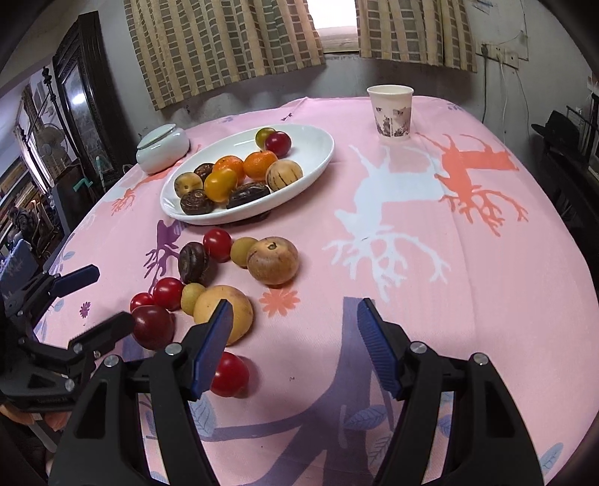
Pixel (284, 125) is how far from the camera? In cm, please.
36.3cm
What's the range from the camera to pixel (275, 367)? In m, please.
0.141m
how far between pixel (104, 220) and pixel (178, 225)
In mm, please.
254mm
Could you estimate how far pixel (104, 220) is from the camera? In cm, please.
35.3cm
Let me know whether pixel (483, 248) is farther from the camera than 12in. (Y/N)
N
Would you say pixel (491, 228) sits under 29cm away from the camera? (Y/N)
Y
